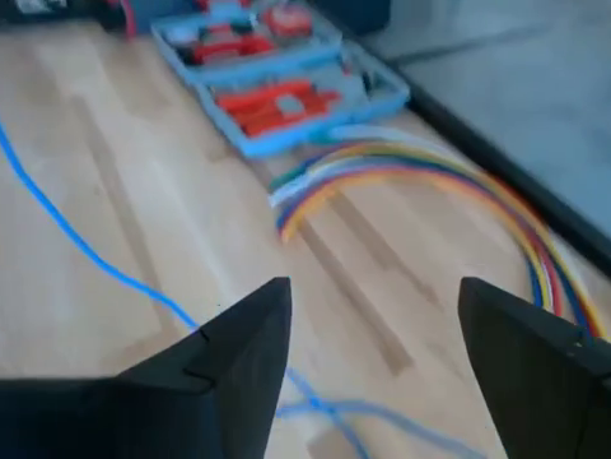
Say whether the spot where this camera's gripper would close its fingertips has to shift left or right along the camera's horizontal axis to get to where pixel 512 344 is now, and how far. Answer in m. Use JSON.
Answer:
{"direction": "right", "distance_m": 0.020}

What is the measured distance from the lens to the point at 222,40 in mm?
492

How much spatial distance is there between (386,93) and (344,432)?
0.341 metres

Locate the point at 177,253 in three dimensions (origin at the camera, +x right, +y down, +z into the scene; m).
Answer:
(-0.095, 0.018, 0.318)

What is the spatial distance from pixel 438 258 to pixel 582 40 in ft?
10.031

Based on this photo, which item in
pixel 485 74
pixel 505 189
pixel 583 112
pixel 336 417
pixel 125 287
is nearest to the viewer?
pixel 336 417

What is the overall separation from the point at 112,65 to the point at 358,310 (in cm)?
39.5

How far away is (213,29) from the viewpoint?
0.510 meters

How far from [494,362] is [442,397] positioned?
19.4 cm

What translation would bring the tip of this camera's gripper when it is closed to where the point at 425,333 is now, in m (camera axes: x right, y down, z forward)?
(0.065, 0.055, 0.176)

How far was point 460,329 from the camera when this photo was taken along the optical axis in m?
0.286

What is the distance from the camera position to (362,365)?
267mm

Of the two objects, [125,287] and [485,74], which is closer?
[125,287]

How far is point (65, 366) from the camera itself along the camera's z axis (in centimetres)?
26.1

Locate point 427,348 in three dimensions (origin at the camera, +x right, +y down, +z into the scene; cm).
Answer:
(8.4, 8.1, 27.6)

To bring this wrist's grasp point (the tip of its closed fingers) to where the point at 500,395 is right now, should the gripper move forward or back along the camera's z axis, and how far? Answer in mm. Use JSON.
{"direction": "back", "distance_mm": 26}

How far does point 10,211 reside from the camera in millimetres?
337

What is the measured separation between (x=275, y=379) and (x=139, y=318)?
223mm

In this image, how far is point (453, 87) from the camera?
204.0cm

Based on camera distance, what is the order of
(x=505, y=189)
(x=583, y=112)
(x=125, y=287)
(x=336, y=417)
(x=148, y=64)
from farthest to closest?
1. (x=583, y=112)
2. (x=148, y=64)
3. (x=505, y=189)
4. (x=125, y=287)
5. (x=336, y=417)

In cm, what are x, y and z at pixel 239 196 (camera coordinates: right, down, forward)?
(-5.5, -2.8, 35.9)

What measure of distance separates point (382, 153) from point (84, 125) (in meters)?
0.286

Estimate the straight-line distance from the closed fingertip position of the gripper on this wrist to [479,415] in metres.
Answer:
0.193

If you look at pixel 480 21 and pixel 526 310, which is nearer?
pixel 526 310

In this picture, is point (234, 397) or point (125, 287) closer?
point (234, 397)

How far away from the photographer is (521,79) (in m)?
2.136

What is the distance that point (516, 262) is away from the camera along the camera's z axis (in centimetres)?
32.7
